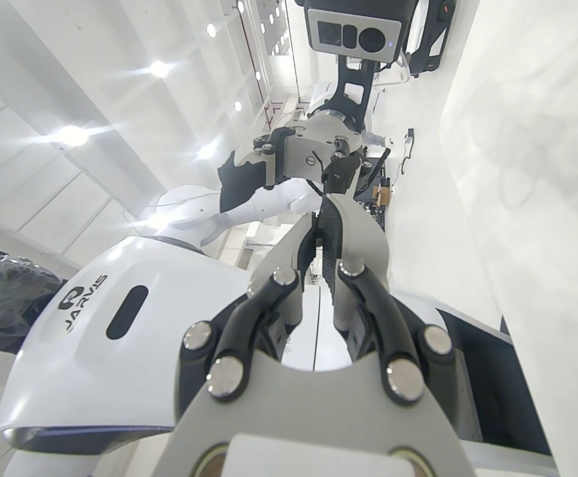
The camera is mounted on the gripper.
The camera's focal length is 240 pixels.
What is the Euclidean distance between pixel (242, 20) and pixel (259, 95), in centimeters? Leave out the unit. 176.7
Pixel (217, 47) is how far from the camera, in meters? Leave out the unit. 5.257
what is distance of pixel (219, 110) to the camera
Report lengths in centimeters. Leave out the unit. 578.3
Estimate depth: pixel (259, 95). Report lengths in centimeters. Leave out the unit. 683.9
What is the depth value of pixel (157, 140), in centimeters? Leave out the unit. 487.9
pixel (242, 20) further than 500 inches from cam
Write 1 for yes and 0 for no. 0
